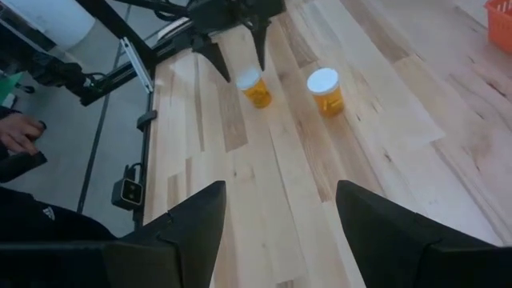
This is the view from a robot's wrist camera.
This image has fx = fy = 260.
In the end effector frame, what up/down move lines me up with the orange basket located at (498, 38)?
Nudge it 2.7 inches up.
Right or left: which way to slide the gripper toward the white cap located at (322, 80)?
That's right.
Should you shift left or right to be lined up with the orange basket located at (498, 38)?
Right, I think.
